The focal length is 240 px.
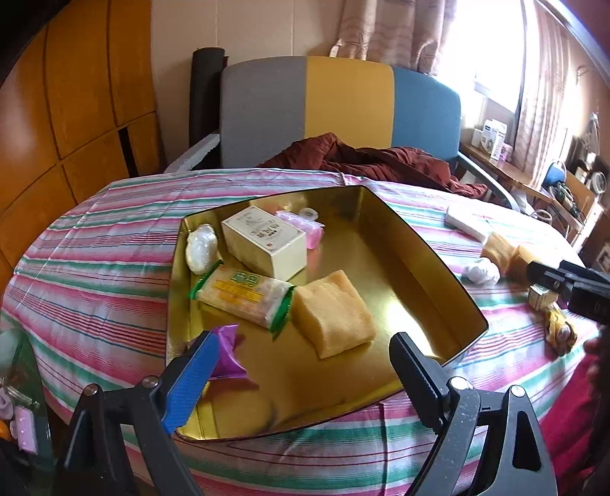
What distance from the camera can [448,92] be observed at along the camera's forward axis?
27.92 inches

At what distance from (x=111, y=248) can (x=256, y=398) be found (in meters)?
0.37

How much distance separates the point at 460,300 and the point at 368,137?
2.927 feet

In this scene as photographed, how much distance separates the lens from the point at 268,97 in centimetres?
78.5

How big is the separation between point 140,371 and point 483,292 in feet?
1.46

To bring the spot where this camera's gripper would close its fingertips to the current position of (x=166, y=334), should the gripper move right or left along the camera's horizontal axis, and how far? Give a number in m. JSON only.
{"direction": "left", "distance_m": 0.111}

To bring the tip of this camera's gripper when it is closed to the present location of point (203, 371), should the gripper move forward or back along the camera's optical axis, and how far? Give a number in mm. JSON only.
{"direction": "back", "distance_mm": 39}

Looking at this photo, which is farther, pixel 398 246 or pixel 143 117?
pixel 143 117

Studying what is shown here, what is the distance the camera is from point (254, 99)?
0.79 metres

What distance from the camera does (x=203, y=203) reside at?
40.9 cm

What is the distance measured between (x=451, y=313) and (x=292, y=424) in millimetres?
196

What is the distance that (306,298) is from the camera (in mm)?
204

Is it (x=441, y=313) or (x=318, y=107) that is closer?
(x=441, y=313)

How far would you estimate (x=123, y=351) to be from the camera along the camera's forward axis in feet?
0.64

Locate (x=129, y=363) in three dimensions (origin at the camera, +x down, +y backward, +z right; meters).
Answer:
(0.105, -0.187, -0.189)

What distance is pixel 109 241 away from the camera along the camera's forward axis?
13.18 inches

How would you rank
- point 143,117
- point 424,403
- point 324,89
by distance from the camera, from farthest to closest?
1. point 143,117
2. point 324,89
3. point 424,403

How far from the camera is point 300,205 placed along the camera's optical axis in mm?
336

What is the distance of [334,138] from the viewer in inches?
23.78

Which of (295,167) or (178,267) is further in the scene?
(295,167)

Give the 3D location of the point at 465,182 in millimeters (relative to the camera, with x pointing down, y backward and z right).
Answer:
(-538, -1155, 1024)

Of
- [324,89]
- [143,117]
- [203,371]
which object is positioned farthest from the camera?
[143,117]

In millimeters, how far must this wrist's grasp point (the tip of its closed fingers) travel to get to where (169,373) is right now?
77

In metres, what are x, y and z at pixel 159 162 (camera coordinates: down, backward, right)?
(-0.614, -1.085, -0.844)

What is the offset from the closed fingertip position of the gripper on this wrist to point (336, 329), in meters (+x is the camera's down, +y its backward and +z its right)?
(0.016, -0.057, 0.027)

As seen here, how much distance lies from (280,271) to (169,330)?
0.430 feet

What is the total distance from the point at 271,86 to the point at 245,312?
965 millimetres
